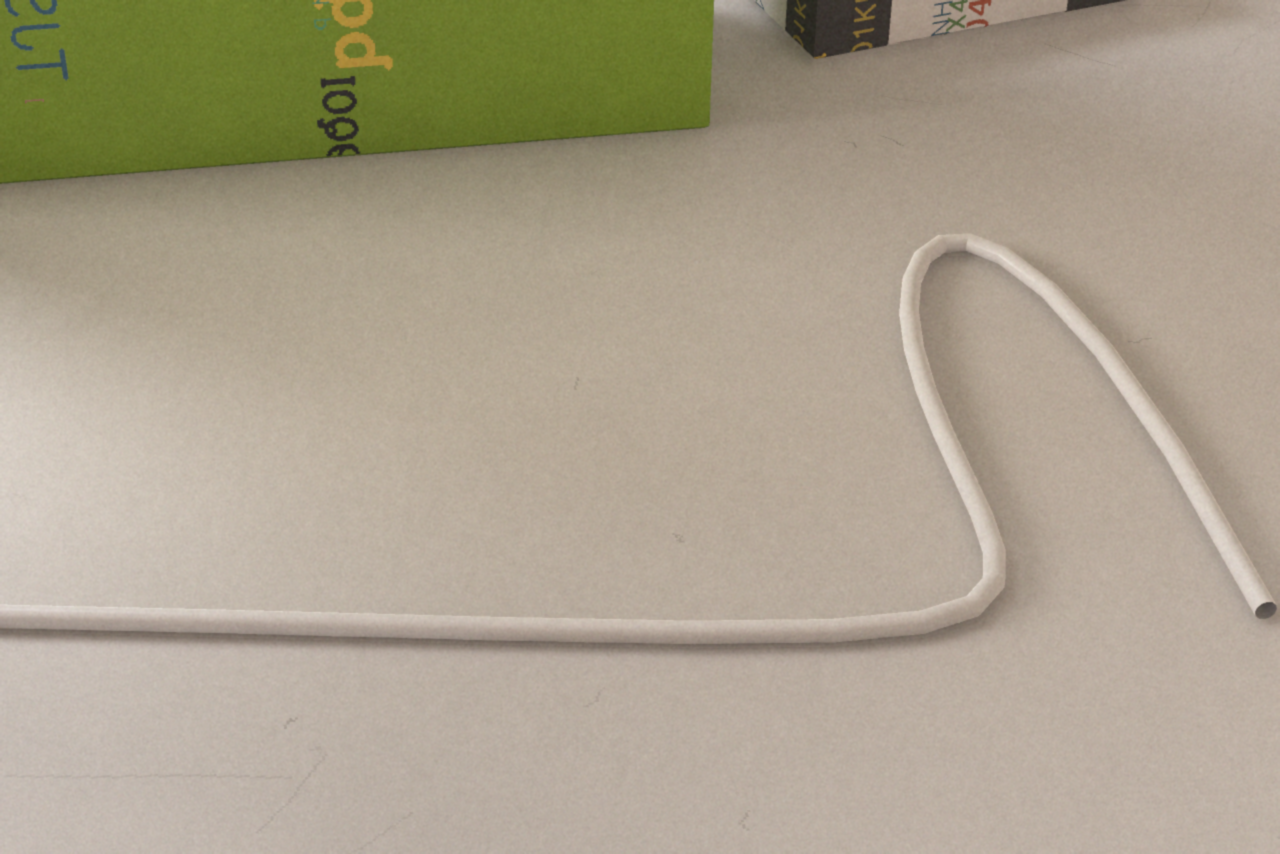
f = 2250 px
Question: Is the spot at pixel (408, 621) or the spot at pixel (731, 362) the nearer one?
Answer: the spot at pixel (408, 621)

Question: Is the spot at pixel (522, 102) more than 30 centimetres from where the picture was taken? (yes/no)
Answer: yes

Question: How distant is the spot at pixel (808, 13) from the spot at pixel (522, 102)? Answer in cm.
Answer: 6.8 centimetres

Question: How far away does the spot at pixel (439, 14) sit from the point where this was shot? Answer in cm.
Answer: 40.9 centimetres

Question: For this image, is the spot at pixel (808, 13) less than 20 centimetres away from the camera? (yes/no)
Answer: no

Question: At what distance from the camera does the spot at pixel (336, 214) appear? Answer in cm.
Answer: 40.6 centimetres

